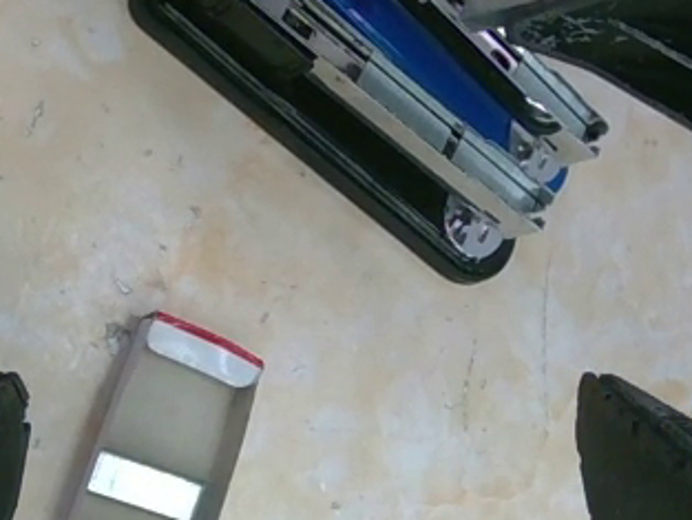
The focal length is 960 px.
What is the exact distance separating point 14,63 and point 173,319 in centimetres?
8.2

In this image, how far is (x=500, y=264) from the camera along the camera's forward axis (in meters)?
0.34

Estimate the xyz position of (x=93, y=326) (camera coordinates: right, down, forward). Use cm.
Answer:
(-7.0, 1.8, 26.0)

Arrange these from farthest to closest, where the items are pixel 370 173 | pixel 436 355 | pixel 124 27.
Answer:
pixel 436 355 > pixel 370 173 > pixel 124 27

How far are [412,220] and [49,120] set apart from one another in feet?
0.40

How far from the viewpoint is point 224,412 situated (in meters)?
0.28

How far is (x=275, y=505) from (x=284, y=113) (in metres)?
0.12

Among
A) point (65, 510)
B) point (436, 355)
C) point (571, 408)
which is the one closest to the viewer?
point (65, 510)

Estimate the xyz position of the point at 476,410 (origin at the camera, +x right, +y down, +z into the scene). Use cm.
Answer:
(4.5, 5.3, 33.8)

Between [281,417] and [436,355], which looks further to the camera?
[436,355]

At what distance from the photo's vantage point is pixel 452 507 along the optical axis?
0.33 metres

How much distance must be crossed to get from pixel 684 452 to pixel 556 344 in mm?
256

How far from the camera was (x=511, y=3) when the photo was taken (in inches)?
11.34

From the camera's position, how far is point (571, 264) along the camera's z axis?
0.37 m

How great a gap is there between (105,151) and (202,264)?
43mm

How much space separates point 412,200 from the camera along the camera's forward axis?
0.32 m

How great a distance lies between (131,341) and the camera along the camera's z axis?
266 mm

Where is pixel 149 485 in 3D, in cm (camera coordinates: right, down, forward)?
(-5.4, 6.2, 26.0)

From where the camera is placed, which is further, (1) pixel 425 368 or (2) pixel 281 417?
(1) pixel 425 368

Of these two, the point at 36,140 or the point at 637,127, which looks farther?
the point at 637,127

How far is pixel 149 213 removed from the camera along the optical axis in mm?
273

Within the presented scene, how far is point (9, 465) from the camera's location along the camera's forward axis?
0.449 ft

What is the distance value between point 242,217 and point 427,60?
0.09 metres
